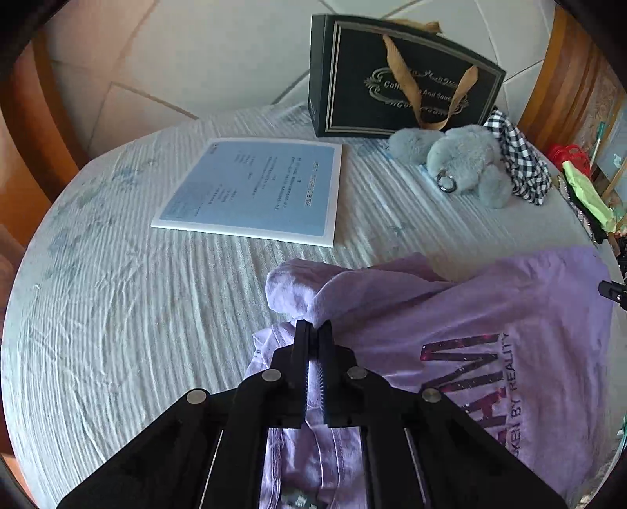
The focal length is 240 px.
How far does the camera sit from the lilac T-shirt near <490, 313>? 15.6 cm
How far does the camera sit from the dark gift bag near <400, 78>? 20.2 cm
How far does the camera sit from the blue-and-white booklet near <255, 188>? 24.1 cm
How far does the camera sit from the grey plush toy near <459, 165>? 22.2 cm
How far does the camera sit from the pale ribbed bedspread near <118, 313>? 16.8 cm
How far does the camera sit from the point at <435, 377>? 13.7 cm
